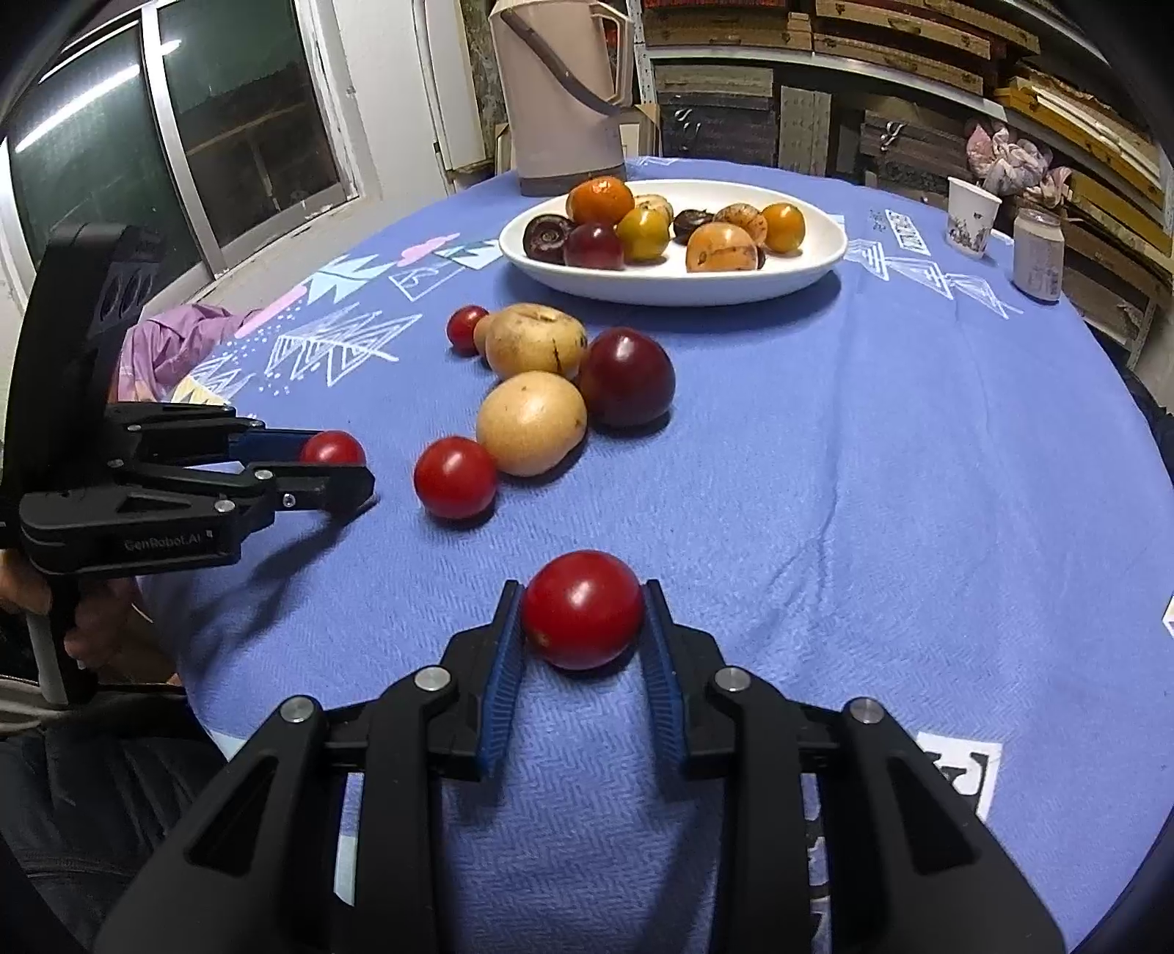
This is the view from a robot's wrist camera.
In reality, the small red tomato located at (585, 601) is 0.028 metres wide.
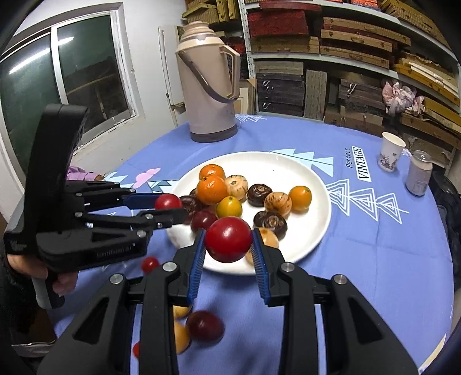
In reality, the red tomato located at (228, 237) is 0.031 metres wide.
